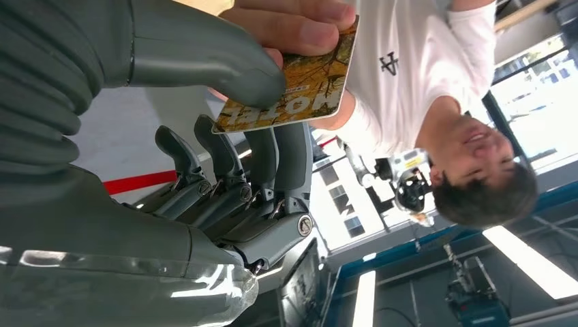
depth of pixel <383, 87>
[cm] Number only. 71.4
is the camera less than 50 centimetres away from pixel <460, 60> No
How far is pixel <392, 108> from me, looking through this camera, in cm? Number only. 72.2
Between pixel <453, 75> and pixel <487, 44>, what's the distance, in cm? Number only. 9.3
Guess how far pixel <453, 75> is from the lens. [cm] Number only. 68.4
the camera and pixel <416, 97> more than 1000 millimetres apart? No
